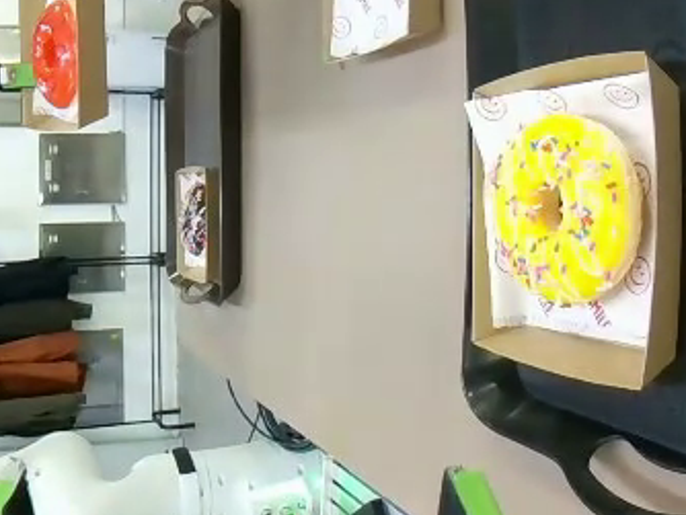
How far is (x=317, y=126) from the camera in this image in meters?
0.684

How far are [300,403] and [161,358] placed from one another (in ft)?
12.657

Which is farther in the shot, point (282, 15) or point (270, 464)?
point (270, 464)

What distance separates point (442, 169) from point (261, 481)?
65.7 cm

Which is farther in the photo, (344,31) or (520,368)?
(344,31)

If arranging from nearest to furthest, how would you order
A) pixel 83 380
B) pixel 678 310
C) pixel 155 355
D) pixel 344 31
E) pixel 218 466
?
pixel 678 310 → pixel 344 31 → pixel 218 466 → pixel 83 380 → pixel 155 355

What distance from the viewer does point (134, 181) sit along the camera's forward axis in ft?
14.157

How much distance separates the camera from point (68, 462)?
954mm

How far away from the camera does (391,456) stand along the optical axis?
1.891 ft

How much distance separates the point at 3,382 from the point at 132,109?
5.869 feet

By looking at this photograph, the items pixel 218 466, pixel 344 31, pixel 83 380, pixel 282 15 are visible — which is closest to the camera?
pixel 344 31

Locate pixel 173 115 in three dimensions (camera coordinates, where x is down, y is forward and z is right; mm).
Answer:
(-218, 1102, -254)

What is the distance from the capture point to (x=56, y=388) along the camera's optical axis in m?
3.867

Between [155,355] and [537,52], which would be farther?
[155,355]

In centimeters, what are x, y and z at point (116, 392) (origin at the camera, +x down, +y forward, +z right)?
(82.1, 429.6, -135.9)

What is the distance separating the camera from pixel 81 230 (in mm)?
4176

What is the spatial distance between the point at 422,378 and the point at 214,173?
45.0 centimetres

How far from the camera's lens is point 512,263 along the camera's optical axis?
380 mm

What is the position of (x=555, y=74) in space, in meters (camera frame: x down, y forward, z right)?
(-0.089, 0.352, 0.106)

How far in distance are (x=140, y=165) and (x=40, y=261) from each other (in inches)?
33.73

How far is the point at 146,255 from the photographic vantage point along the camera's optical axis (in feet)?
14.312

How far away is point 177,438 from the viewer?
14.612 feet

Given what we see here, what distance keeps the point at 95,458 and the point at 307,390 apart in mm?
451
